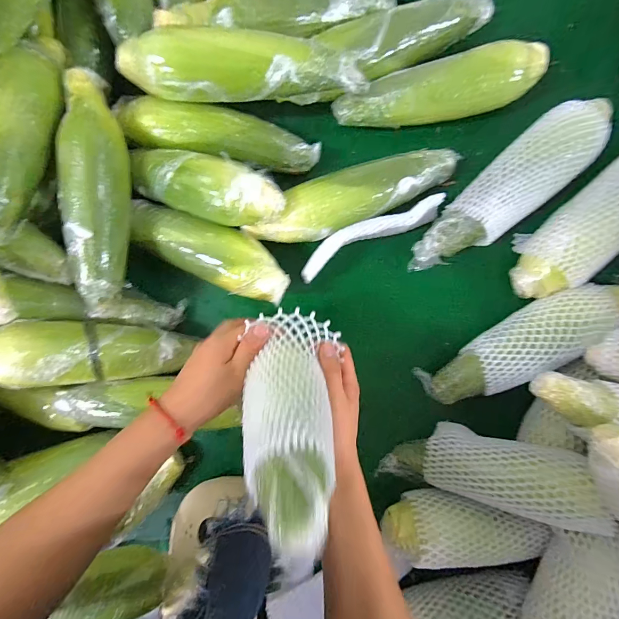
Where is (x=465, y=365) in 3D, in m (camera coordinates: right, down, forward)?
(0.179, 0.064, 0.409)

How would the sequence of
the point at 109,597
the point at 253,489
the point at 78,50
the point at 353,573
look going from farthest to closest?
the point at 78,50 → the point at 109,597 → the point at 353,573 → the point at 253,489

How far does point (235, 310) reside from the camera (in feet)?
1.492

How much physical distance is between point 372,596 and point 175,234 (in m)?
0.388

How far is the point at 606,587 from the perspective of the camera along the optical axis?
33.9cm

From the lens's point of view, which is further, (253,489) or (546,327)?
(546,327)

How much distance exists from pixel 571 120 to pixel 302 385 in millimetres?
403

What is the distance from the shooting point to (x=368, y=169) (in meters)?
0.385

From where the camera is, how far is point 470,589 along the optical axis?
0.416 metres

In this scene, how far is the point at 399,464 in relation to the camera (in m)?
0.441

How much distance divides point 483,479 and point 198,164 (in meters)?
0.440

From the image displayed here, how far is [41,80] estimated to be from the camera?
1.169ft

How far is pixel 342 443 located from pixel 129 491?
0.590 feet

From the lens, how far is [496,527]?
39.0 cm

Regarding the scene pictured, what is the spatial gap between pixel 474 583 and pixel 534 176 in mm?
473

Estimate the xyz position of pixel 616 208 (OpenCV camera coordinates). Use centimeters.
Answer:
(32.4, -10.7, 37.6)

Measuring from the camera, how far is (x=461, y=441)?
0.397 metres

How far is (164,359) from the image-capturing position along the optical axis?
0.403 m

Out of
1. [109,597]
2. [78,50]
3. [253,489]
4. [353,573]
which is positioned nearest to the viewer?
[253,489]

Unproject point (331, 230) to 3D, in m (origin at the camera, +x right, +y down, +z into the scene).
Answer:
(0.025, -0.090, 0.408)

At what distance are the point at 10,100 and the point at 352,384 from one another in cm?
42.5

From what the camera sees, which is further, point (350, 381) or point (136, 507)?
point (136, 507)
